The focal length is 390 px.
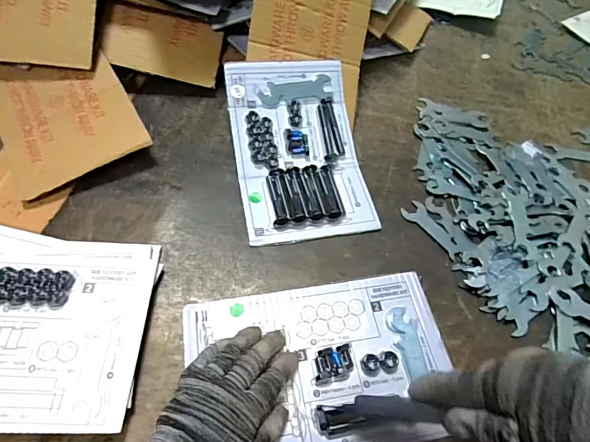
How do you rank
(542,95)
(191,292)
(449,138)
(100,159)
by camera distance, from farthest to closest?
(542,95), (449,138), (100,159), (191,292)

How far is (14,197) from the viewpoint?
0.428m

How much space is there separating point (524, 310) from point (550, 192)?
16.7 cm

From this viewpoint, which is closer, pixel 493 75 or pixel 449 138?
pixel 449 138

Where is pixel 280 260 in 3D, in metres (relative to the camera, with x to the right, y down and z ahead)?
(-0.016, 0.042, 0.415)

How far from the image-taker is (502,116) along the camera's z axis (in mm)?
575

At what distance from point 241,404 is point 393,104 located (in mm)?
450

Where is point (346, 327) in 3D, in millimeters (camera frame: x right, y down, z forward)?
(50, 102, 376)

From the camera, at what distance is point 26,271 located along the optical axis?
35.6cm

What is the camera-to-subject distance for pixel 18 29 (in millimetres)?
479

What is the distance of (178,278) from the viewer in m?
0.392

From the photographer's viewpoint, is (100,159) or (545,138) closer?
(100,159)

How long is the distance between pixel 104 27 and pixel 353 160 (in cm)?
36.1

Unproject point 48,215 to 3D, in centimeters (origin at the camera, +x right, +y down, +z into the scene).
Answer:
(-26.6, -0.6, 42.1)

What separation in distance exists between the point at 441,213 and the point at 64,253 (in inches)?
16.17

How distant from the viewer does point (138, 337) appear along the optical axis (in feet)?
1.123

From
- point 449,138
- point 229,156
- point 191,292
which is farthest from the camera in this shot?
point 449,138

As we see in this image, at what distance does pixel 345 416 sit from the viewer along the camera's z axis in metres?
0.321

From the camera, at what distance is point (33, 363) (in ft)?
1.064

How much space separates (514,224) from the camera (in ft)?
1.439

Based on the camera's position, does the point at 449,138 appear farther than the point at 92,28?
Yes

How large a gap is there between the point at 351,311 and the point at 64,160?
354 mm

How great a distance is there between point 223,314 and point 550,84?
613 mm
